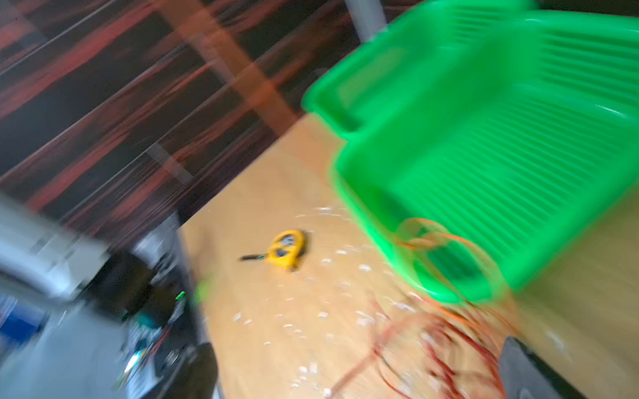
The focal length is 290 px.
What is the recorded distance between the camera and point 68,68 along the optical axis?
0.604 meters

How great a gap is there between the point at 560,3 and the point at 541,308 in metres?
0.466

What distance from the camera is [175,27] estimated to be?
64.9 cm

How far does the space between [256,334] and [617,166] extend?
1.438 feet

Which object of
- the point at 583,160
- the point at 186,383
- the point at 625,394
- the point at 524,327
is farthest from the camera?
the point at 583,160

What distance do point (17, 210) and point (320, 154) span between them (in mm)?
444

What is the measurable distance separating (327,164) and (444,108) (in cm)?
25.2

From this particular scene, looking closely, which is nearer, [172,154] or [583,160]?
[583,160]

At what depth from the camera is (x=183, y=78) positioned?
27.33 inches

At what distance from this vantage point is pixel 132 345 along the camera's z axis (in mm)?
533

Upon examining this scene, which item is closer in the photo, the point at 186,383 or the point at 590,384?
the point at 186,383

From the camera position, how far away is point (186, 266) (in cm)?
61.7

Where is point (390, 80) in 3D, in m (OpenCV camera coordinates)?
(0.165, -0.256, 0.642)

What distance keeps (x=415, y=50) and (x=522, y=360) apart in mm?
672

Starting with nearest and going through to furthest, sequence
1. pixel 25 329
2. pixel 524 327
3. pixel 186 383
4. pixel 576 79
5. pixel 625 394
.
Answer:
pixel 186 383, pixel 625 394, pixel 524 327, pixel 576 79, pixel 25 329

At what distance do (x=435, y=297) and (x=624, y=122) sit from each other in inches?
12.94

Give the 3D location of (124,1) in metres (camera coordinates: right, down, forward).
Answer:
(-0.374, -0.359, 0.598)

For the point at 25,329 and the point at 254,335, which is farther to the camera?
the point at 25,329

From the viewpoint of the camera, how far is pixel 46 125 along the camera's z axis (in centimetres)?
62.5

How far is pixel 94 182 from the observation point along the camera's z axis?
69.8cm

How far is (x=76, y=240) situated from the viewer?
42.4cm

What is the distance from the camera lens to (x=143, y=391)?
0.464 meters

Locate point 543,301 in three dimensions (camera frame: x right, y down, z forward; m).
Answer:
(0.221, 0.094, 0.263)
